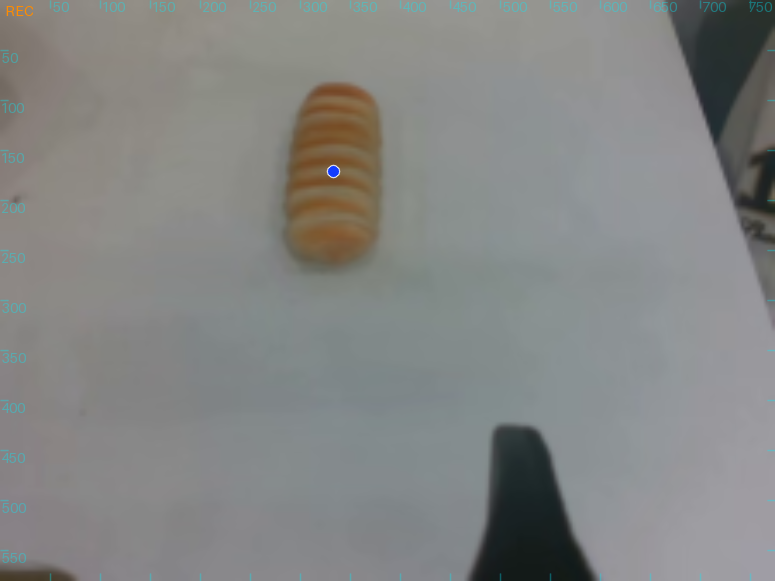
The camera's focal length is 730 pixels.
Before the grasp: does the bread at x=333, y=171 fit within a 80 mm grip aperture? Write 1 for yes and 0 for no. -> 1
